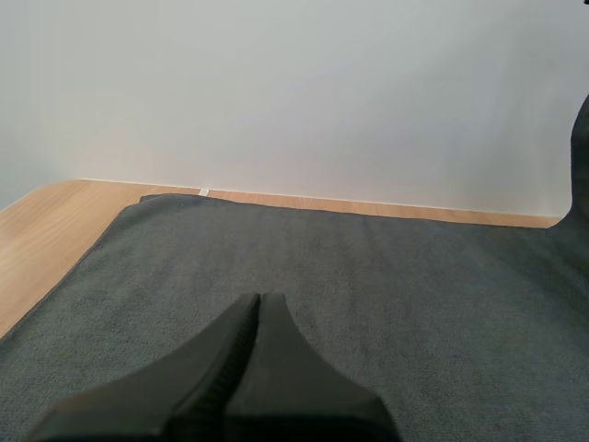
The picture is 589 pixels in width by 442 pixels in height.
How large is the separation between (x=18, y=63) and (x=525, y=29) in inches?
22.36

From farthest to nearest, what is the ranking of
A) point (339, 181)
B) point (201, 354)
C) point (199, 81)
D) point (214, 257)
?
1. point (339, 181)
2. point (199, 81)
3. point (214, 257)
4. point (201, 354)

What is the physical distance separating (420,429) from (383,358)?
5.4 cm

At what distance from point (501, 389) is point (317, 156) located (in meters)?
0.315

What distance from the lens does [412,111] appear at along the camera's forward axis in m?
0.424

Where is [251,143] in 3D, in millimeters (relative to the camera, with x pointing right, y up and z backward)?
(-63, 98, -456)

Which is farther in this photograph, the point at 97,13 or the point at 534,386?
the point at 97,13

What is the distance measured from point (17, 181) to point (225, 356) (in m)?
0.584

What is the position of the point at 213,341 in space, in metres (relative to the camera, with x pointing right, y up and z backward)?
(-0.021, -0.029, -0.084)

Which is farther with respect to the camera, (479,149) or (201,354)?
(479,149)

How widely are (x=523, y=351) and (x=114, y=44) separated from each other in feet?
1.661

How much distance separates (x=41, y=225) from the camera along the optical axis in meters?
0.396

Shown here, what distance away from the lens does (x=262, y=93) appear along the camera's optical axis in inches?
16.58

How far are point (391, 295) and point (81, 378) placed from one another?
252 mm

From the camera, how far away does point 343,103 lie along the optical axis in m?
0.423

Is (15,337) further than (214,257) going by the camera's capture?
No

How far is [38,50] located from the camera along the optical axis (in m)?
0.407

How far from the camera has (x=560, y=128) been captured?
425 mm

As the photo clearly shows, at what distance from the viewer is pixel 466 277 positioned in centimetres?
36.0

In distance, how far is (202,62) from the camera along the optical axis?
1.330 feet

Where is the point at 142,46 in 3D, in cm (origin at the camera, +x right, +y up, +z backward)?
(-17.9, 19.6, -39.9)

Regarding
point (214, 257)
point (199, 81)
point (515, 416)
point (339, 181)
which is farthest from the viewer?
point (339, 181)

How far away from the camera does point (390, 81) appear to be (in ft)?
1.335
